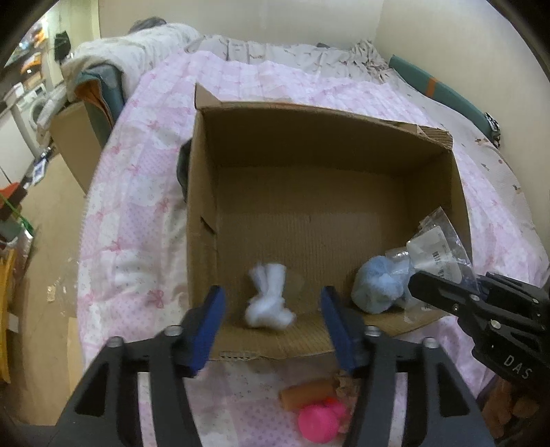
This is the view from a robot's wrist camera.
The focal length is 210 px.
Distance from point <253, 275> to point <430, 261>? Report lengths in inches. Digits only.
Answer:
6.3
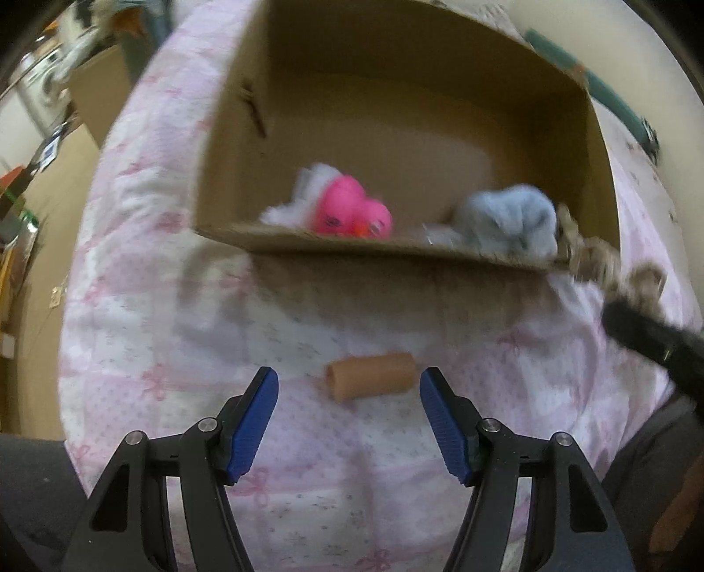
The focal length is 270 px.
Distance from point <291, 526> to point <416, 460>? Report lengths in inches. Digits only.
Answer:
3.3
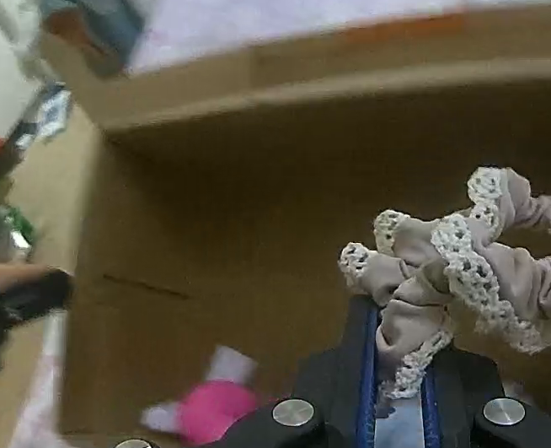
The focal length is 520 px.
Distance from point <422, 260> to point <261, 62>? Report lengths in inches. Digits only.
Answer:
13.7
